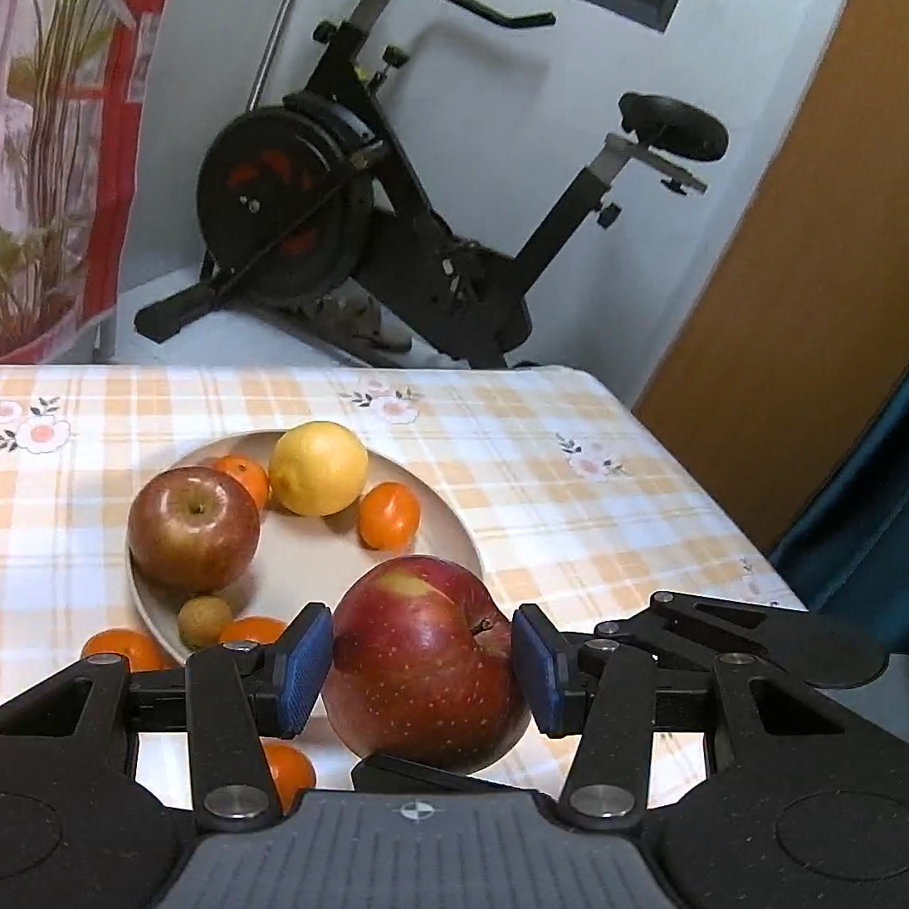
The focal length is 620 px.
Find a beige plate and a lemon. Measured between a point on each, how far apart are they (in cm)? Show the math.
Beige plate: pixel (309, 559), depth ≈ 34.8 cm
Lemon: pixel (318, 461), depth ≈ 34.1 cm
Difference across the image ≈ 5.6 cm
Depth difference = 34.8 − 34.1 = 0.7 cm
Distance = √(difference across the image² + depth difference²) = √(5.6² + 0.7²) = 5.6 cm
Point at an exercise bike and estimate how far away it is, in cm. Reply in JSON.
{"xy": [290, 214], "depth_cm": 125.0}
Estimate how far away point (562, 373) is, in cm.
65.4
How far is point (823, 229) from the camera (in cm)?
63.5
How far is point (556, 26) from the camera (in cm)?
108.9
